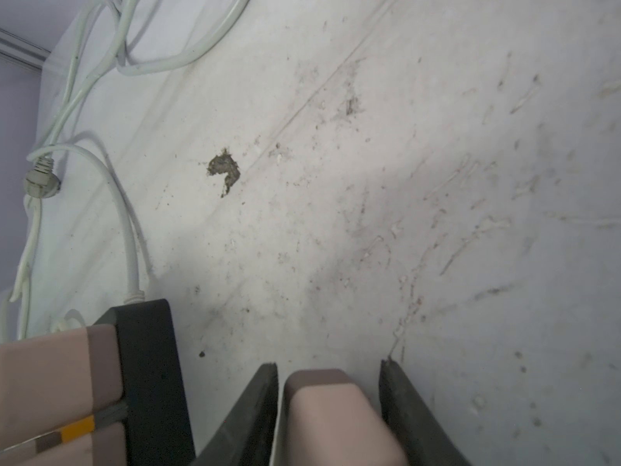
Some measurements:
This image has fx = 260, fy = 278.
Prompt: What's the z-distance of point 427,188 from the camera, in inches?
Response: Roughly 3.7 in

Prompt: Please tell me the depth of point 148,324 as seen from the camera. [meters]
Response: Roughly 0.176 m

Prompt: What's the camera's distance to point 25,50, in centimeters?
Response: Roughly 48.6 cm

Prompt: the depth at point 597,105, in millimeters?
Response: Roughly 69 mm

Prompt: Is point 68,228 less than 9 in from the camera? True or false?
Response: False

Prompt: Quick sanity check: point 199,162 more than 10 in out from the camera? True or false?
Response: False

